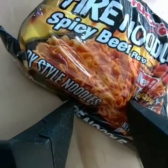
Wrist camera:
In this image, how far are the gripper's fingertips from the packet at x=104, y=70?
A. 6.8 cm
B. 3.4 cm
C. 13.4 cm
B
